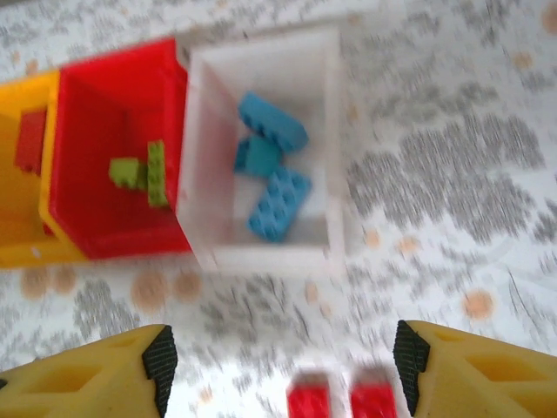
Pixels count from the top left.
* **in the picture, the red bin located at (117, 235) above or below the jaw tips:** Above.
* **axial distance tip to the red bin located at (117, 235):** 194 mm.
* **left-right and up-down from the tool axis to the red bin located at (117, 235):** Left by 145 mm / down by 77 mm.
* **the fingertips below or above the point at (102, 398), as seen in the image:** Above.
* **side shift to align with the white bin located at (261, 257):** Left by 15 mm.
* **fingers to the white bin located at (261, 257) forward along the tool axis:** 156 mm.
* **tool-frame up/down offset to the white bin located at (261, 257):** Down by 75 mm.
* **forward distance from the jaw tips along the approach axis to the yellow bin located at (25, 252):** 214 mm.
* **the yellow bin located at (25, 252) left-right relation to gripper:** Left.
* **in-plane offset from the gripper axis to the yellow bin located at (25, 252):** Left by 251 mm / down by 108 mm.
